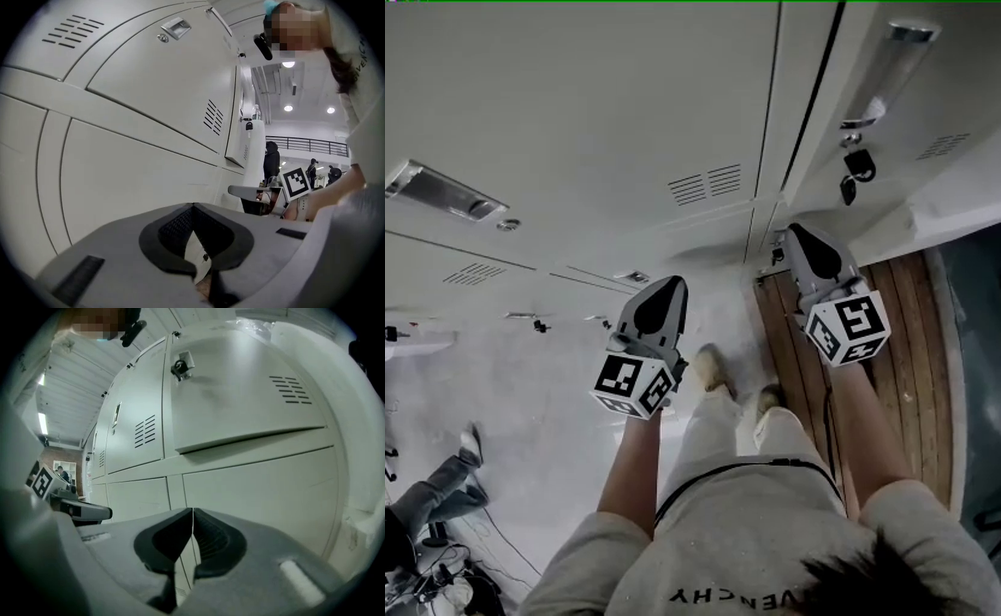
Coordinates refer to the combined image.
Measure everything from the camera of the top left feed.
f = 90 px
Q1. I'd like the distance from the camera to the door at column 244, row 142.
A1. 0.368 m.

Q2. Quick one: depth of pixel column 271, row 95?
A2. 3.359 m.

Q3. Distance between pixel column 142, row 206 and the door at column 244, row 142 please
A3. 0.411 m.

